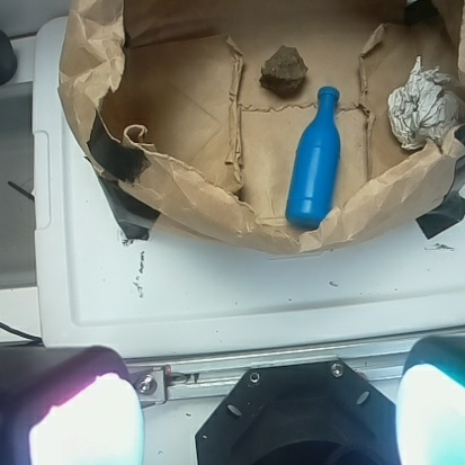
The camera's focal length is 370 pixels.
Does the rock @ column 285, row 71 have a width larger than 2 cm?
Yes.
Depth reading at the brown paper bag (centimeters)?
30.3 cm.
